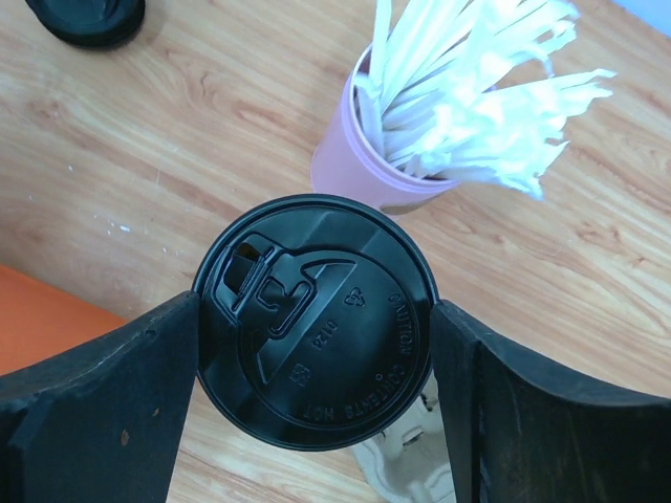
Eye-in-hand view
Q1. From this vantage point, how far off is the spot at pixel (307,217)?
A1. 14 centimetres

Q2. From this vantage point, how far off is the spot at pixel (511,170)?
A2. 22 centimetres

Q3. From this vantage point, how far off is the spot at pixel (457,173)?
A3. 25 centimetres

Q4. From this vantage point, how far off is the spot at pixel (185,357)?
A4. 13 centimetres

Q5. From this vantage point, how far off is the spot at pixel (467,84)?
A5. 21 centimetres

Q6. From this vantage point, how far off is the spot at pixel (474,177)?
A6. 24 centimetres

